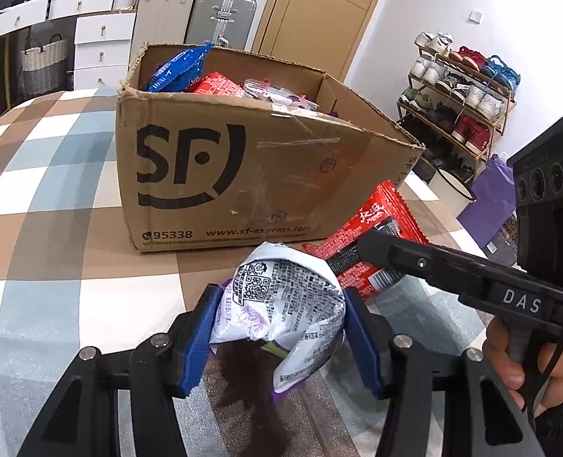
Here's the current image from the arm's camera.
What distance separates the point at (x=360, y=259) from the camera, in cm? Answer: Somewhere near 15.8 cm.
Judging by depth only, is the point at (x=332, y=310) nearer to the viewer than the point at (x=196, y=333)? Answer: Nope
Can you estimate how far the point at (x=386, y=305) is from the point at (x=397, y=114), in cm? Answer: My estimate is 239.4 cm.
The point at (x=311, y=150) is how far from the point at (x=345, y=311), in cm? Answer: My estimate is 9.5 cm.
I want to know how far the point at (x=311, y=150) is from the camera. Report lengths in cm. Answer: It's 15.0 cm away.
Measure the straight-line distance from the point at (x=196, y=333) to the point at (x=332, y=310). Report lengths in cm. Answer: approx 5.8 cm
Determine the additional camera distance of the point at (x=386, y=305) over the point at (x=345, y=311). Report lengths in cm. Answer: 9.4 cm.
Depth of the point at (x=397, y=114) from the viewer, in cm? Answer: I'd say 206.2 cm.
